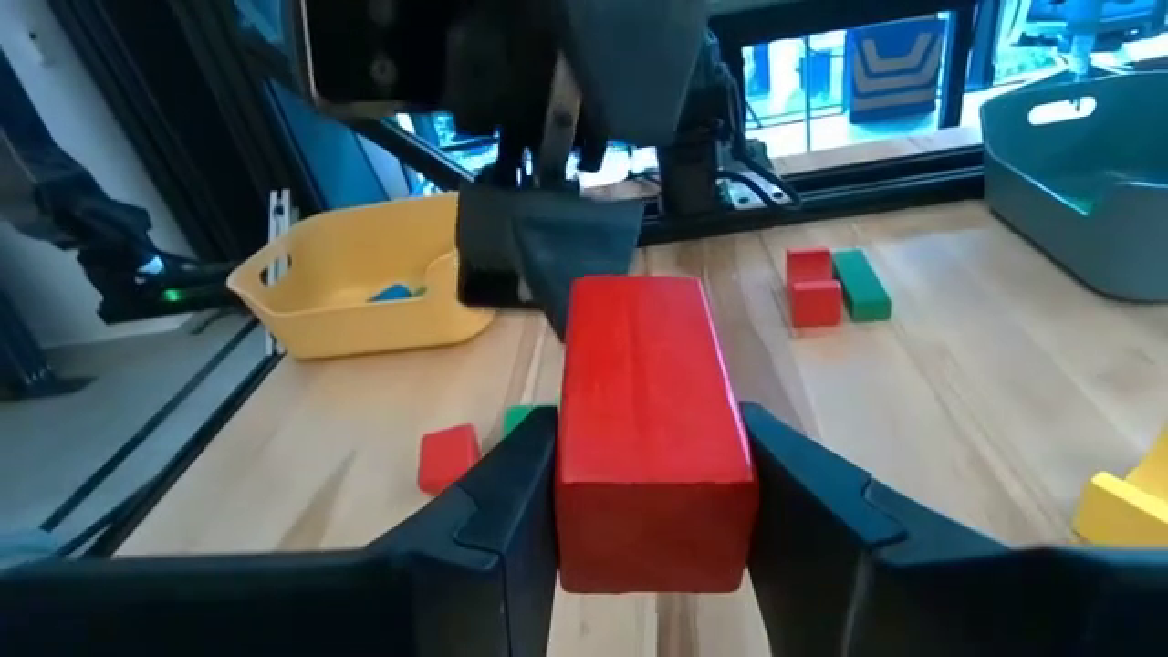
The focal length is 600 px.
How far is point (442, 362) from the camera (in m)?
0.446
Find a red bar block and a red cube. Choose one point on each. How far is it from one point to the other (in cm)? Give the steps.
Red bar block: pixel (654, 468), depth ~ 8.3 cm
Red cube: pixel (813, 294), depth ~ 38.2 cm
Gap in the image plane ~ 13.8 cm
Depth gap = 38.2 - 8.3 = 29.9 cm
Distance = sqrt(gap in the image plane**2 + depth gap**2) = sqrt(13.8**2 + 29.9**2) = 32.9 cm
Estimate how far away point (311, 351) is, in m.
0.473
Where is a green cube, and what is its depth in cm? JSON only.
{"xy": [865, 298], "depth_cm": 38.2}
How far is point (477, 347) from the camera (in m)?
0.454
